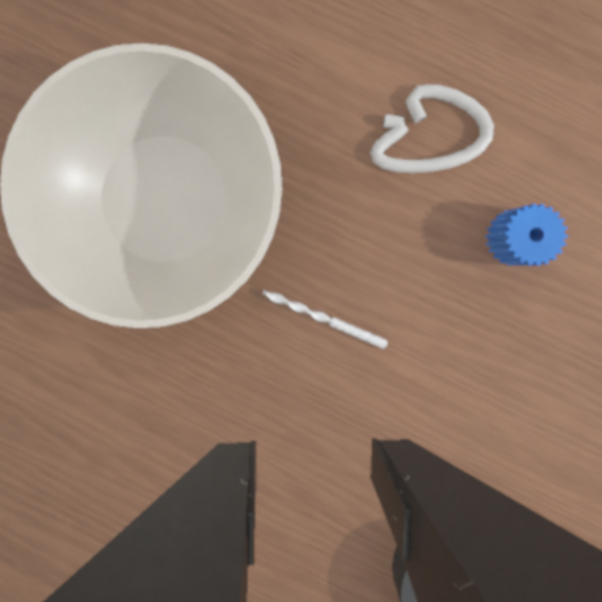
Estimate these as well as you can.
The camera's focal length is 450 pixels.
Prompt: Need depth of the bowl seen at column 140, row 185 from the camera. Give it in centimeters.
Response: Roughly 21.3 cm.

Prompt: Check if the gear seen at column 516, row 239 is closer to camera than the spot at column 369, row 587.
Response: Yes

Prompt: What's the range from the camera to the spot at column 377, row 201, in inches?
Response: Estimated at 8.7 in.

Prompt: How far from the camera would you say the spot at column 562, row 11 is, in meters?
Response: I'd say 0.216 m.

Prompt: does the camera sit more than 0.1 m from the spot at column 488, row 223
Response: Yes

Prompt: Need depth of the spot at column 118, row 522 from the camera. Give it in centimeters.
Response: The spot at column 118, row 522 sits about 23.0 cm away.

